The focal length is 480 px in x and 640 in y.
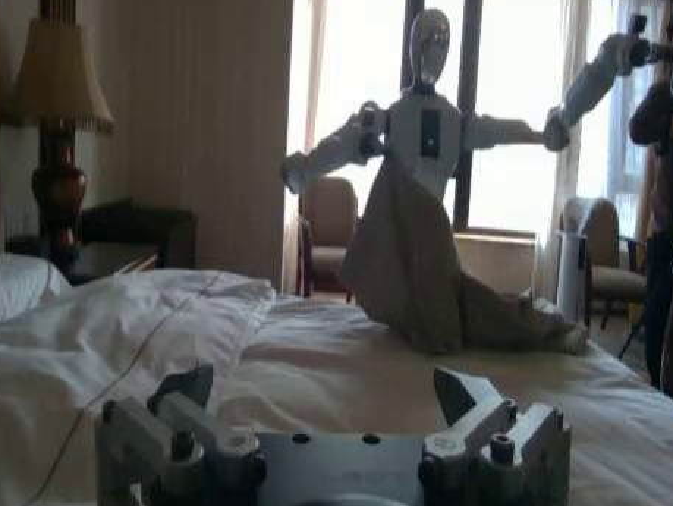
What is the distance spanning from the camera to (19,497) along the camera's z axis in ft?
1.827

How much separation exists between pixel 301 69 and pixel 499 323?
3358 mm

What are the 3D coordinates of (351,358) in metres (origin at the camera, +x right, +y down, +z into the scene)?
(0.034, 0.194, 1.198)

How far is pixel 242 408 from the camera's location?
89.7cm

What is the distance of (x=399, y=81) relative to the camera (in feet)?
15.022

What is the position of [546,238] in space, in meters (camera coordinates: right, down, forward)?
(1.977, -0.113, 4.671)

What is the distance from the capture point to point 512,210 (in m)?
4.924

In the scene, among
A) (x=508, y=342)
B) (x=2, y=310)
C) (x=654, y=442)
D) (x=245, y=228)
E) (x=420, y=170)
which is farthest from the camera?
(x=245, y=228)

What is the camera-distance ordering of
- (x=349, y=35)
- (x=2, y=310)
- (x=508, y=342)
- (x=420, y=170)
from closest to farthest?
(x=2, y=310) < (x=508, y=342) < (x=420, y=170) < (x=349, y=35)

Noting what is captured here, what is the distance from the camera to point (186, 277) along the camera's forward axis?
152.0cm

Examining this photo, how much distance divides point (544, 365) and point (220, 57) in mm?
2806

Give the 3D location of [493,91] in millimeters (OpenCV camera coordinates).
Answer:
(1534, -1199, 4760)

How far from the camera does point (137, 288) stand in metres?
1.266

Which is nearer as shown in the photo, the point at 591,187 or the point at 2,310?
the point at 2,310

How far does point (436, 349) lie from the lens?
1.308 metres

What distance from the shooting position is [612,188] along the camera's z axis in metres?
4.659

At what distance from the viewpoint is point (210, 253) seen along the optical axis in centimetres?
348.3

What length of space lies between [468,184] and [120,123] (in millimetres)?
3274

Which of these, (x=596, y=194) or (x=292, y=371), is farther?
(x=596, y=194)

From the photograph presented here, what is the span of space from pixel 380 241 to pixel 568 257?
2.577 m

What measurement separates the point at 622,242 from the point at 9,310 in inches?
192.81

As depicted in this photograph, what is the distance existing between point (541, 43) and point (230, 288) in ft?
14.116

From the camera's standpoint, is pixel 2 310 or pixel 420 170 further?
pixel 420 170
